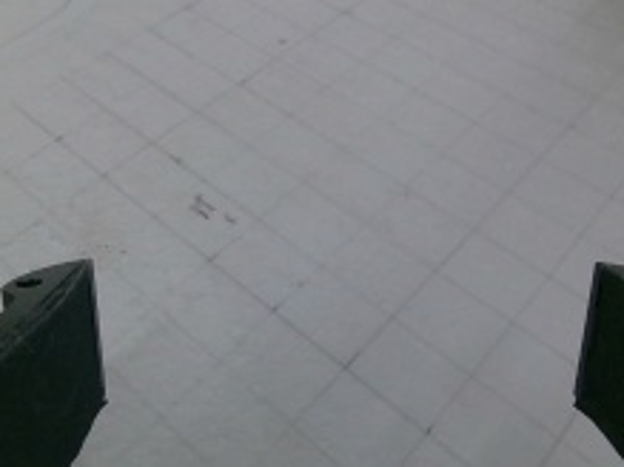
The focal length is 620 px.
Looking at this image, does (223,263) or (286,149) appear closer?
(223,263)

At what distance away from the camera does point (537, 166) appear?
0.205 metres

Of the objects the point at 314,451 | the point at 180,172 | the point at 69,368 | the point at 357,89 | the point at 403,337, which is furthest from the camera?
the point at 357,89

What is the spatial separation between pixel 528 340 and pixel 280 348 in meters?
0.065

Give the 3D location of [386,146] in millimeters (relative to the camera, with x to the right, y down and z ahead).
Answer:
(24, -28, 207)

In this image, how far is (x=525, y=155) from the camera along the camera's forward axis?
0.683ft

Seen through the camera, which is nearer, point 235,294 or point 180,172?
point 235,294

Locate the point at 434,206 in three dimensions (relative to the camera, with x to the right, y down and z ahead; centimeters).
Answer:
(3.7, -0.8, 19.2)

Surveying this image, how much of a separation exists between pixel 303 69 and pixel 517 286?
110 millimetres

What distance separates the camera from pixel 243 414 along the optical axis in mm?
146

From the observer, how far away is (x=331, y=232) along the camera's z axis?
183 mm

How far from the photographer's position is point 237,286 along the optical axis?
0.169 m

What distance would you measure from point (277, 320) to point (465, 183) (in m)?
0.078

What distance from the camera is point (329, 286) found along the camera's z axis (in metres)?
0.171

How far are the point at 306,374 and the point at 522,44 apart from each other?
0.542 feet

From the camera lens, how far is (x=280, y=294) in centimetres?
16.8

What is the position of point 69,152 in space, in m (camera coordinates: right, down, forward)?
(-0.078, -0.026, 0.196)

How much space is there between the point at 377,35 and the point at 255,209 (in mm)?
100

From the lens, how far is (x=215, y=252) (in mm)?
176

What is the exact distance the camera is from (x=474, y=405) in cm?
15.2

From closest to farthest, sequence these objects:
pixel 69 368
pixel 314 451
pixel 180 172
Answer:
pixel 69 368, pixel 314 451, pixel 180 172

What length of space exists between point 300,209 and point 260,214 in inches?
0.48

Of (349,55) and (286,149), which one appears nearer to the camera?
(286,149)
